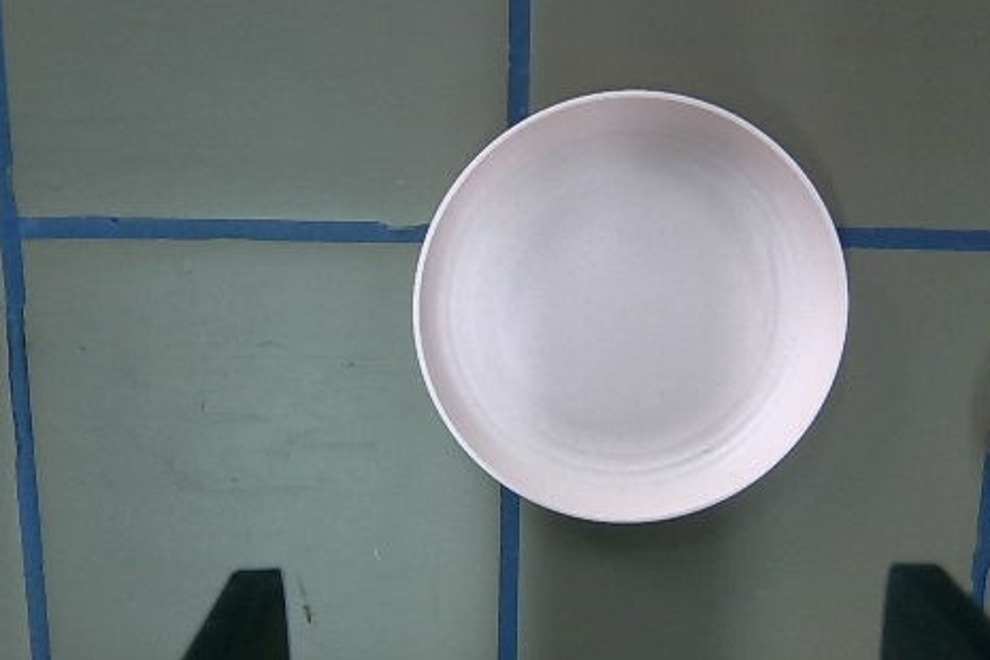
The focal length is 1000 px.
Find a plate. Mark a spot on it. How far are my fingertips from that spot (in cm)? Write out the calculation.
Where the fingertips would meet: at (583, 594), depth ≈ 15.9 cm
Plate: at (633, 303), depth ≈ 47.0 cm
Forward = object depth - fingertip depth = 47.0 - 15.9 = 31.1 cm
Right of the fingertips ≈ 4.6 cm
Down from the fingertips ≈ -6.2 cm
Straight-line distance = √(forward² + right² + down²) = √(31.1² + 4.6² + (-6.2)²) = 32.0 cm
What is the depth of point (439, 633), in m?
0.509
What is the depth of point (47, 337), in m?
0.478
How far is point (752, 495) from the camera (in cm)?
49.6
